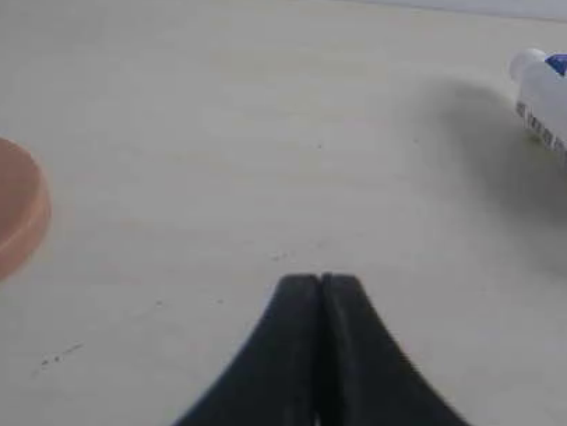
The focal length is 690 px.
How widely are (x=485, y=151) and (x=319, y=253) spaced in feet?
0.530

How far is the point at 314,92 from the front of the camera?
20.60 inches

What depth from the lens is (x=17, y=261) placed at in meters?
0.370

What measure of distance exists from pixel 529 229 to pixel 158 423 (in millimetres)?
240

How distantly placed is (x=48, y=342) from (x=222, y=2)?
0.404 meters

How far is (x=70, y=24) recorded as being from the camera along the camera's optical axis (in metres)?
0.586

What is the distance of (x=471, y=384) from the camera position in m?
0.328

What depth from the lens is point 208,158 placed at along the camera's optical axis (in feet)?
1.480

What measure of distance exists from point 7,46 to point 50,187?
19.1 cm

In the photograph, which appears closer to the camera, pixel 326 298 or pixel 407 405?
pixel 407 405

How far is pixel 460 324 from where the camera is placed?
1.164 feet

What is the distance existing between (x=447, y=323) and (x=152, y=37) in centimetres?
36.1

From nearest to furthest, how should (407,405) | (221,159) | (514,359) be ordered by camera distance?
1. (407,405)
2. (514,359)
3. (221,159)

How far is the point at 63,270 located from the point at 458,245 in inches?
8.60

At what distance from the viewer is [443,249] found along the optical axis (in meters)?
0.397

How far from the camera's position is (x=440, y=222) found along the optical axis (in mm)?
414

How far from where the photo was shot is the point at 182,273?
37.4 centimetres

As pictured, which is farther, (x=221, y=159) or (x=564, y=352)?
(x=221, y=159)

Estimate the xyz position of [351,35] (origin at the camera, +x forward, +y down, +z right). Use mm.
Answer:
(603, -159, 61)

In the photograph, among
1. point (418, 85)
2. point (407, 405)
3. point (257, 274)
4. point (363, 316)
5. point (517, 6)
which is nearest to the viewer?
point (407, 405)

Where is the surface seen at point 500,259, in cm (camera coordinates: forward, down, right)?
(39.2, 2.6, 12.4)

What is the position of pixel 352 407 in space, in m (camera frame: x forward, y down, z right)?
(0.079, 0.021, 0.008)

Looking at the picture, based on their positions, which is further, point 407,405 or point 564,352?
point 564,352
